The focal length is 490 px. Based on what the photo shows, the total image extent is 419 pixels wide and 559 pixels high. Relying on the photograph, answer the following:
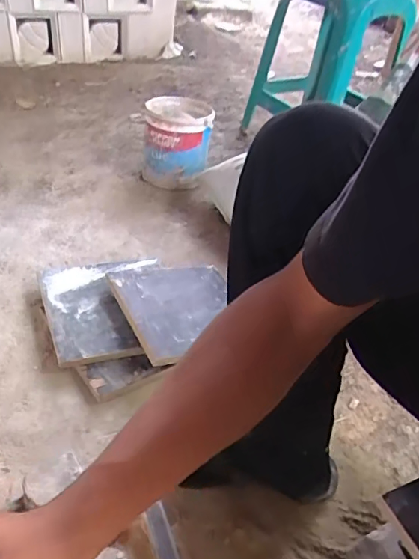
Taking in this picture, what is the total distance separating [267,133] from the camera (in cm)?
49.5

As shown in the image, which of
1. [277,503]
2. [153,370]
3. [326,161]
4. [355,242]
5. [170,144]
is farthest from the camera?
[170,144]

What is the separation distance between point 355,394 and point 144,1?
213.6cm

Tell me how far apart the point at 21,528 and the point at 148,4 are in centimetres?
249.3

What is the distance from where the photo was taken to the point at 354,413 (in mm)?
816

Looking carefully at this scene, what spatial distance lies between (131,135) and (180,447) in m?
1.407

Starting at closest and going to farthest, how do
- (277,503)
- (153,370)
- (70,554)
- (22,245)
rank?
1. (70,554)
2. (277,503)
3. (153,370)
4. (22,245)

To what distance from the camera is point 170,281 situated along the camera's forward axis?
967mm

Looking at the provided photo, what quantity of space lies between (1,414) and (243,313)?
0.509 meters

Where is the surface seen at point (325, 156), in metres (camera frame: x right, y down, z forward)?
(0.115, -0.122, 0.506)

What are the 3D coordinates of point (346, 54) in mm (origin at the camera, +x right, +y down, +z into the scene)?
(365, -606, 1388)

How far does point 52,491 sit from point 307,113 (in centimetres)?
53.8

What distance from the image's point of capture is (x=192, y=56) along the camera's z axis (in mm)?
2345

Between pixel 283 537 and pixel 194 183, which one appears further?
pixel 194 183

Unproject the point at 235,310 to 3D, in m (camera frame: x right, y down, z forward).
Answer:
(0.020, 0.025, 0.387)

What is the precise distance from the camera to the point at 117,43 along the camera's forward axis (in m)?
2.307

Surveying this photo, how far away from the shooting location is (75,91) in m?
1.845

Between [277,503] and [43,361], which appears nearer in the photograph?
[277,503]

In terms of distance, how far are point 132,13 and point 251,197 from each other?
6.953 feet

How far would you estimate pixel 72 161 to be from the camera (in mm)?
1382

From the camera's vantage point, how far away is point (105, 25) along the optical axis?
228.4 cm

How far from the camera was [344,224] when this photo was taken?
338 mm

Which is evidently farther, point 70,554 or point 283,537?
point 283,537
